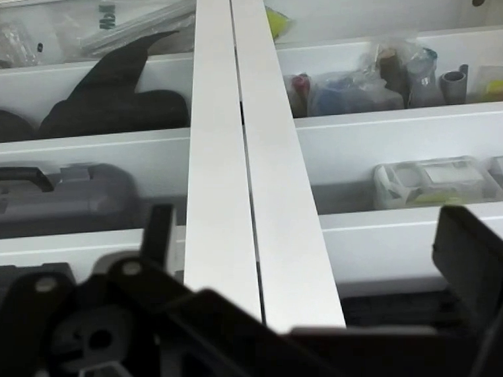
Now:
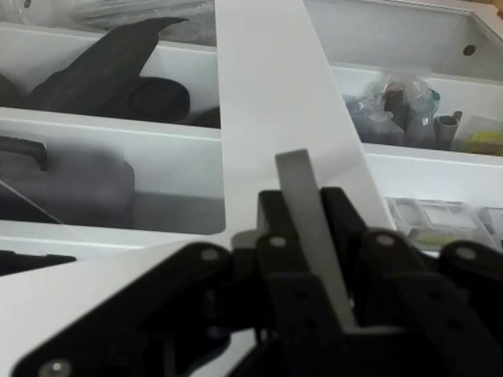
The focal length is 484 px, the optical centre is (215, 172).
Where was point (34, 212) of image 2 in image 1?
[37, 228]
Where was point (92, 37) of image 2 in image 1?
[88, 65]
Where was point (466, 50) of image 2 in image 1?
[475, 0]
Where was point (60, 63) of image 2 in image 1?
[65, 94]
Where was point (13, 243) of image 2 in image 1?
[16, 258]
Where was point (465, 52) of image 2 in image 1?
[474, 3]
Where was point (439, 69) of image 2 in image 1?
[452, 24]
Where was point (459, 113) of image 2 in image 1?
[464, 66]
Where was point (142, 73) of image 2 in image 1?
[137, 89]
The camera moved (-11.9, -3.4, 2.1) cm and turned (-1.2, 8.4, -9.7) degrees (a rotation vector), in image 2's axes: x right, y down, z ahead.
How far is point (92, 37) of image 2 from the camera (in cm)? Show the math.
Same point in image 1: (88, 65)
Lens distortion: small
With the camera's turn undone = (88, 65) rotated by (1.2, -8.4, 9.7) degrees = (30, 22)
Parallax in x = 30 − 92 = -62 px
Pixels from centre = 30 − 215 = -185 px
Depth = (focal length × move right − pixels from centre × move ahead) / parallax = (484 × (-11.9) − (-185) × 2.1) / (-62) = (-5759.6 − (-388.5)) / (-62) = -5371.1 / (-62) = 86.6 cm
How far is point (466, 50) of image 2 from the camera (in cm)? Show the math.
Same point in image 1: (475, 0)
Lens distortion: small
With the camera's turn undone = (475, 0) rotated by (1.2, -8.4, 9.7) degrees = (415, 38)
Parallax in x = 415 − 466 = -51 px
Pixels from centre = 415 − 215 = 200 px
Depth = (focal length × move right − pixels from centre × move ahead) / parallax = (484 × (-11.9) − 200 × 2.1) / (-51) = (-5759.6 − 420) / (-51) = -6179.6 / (-51) = 121.2 cm
